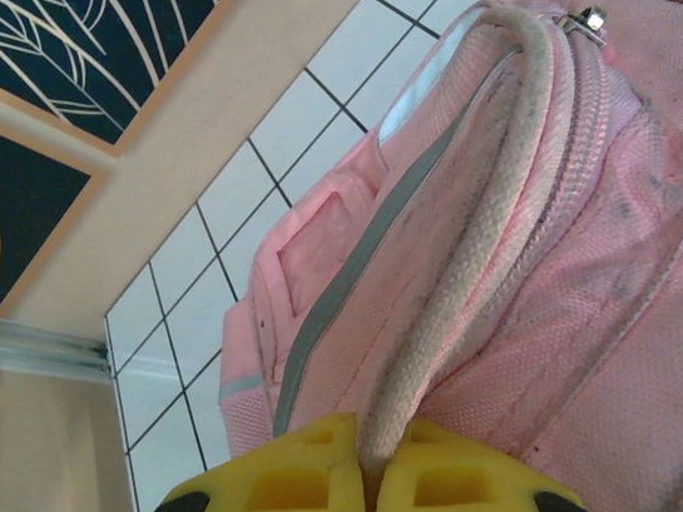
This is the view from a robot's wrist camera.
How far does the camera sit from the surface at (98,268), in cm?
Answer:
59.4 centimeters
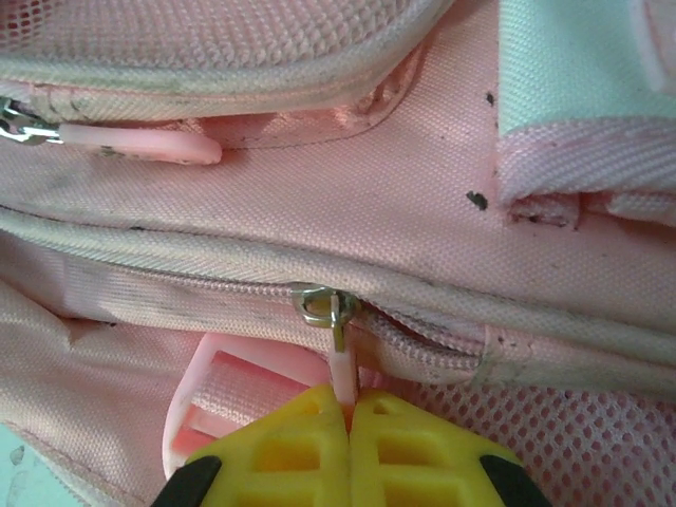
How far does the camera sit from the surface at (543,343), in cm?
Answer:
7.2 centimeters
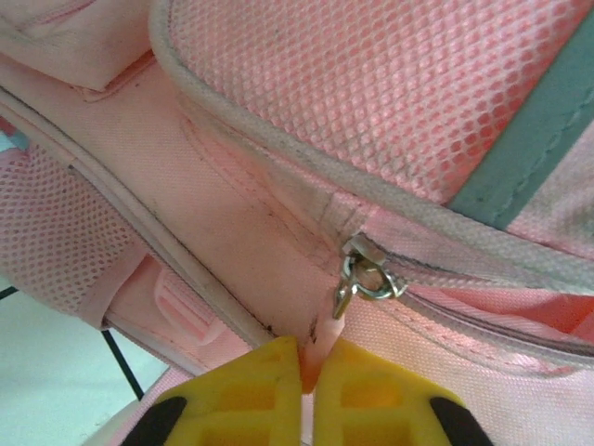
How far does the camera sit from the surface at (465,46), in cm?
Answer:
6.8 centimeters
